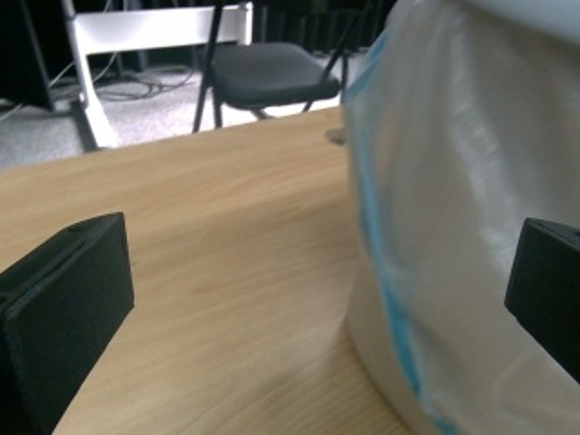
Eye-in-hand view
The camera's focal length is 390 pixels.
* **camera-nearest of the surface at (332,31) and the crinkled translucent bag seen at (479,209):** The crinkled translucent bag seen at (479,209)
* **depth reading for the surface at (51,42):** 162.7 cm
* **more distant of the surface at (140,107) / the surface at (267,71):** The surface at (140,107)
* **the surface at (564,289) distance from viewpoint:** 7.5 cm
